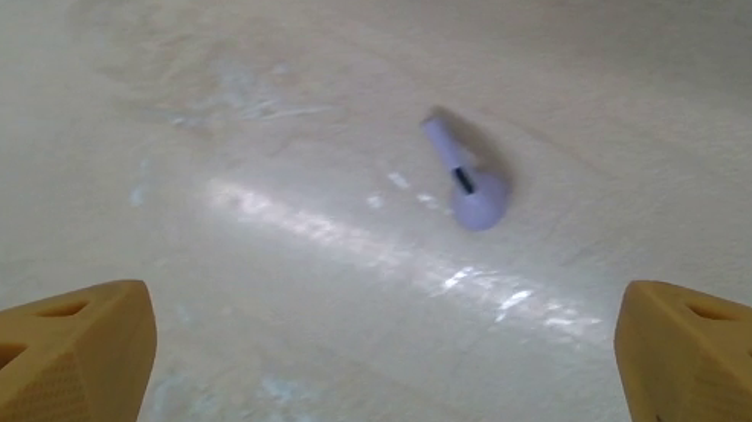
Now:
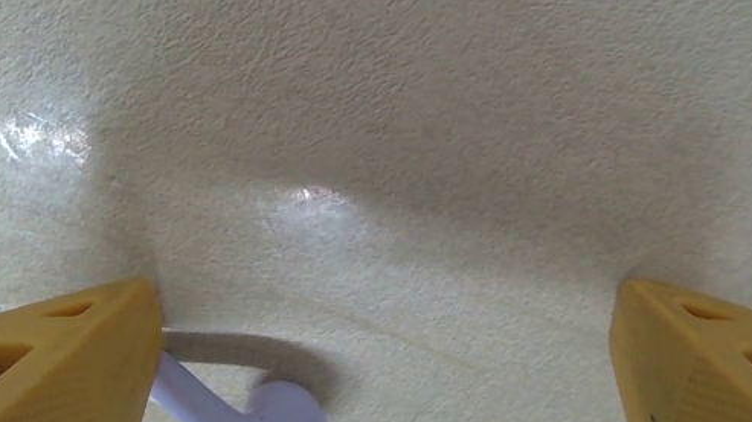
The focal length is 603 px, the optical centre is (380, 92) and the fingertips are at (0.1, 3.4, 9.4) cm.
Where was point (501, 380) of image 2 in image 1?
[625, 187]
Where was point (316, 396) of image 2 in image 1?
[504, 188]
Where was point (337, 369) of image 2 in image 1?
[519, 167]
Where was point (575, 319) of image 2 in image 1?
[675, 144]
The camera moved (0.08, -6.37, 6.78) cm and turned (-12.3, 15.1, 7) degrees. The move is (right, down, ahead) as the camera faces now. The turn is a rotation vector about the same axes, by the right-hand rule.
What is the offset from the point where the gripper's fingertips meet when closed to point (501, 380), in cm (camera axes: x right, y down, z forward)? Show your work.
Match in image 1: (625, 187)
Lens distortion: small
Corrected for the turn = (625, 187) rotated by (12.3, -15.1, -7) degrees = (454, 35)
Parallax in y = 35 − 380 = -345 px
Pixels from centre = 35 − 92 = -57 px
Depth = (focal length × move down − pixels from centre × move ahead) / parallax = (603 × (-6.37) − (-57) × 6.78) / (-345) = (-3841.11 − (-386.46)) / (-345) = -3454.65 / (-345) = 10.0 cm
Right of the camera = (x − centre x) × depth / focal length = (501 − 380) × 10.0 / 603 = 2.0 cm
Down from the camera = (y − centre y) × depth / focal length = (380 − 92) × 10.0 / 603 = 4.8 cm
Offset = (right, down, depth) − fingertips = (2.0, 4.8, 10.0) − (0.1, 3.4, 9.4) = (1.9, 1.4, 0.6) cm
Between the fingers? maybe
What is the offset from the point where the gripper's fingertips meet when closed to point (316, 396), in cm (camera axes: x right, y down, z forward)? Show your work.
Match in image 1: (504, 188)
Lens distortion: small
Corrected for the turn = (504, 188) rotated by (12.3, -15.1, -7) degrees = (345, 51)
Parallax in y = 51 − 396 = -345 px
Pixels from centre = 51 − 92 = -41 px
Depth = (focal length × move down − pixels from centre × move ahead) / parallax = (603 × (-6.37) − (-41) × 6.78) / (-345) = (-3841.11 − (-277.98)) / (-345) = -3563.13 / (-345) = 10.3 cm
Right of the camera = (x − centre x) × depth / focal length = (316 − 380) × 10.3 / 603 = -1.1 cm
Down from the camera = (y − centre y) × depth / focal length = (396 − 92) × 10.3 / 603 = 5.2 cm
Offset = (right, down, depth) − fingertips = (-1.1, 5.2, 10.3) − (0.1, 3.4, 9.4) = (-1.2, 1.8, 0.9) cm
Between the fingers? no
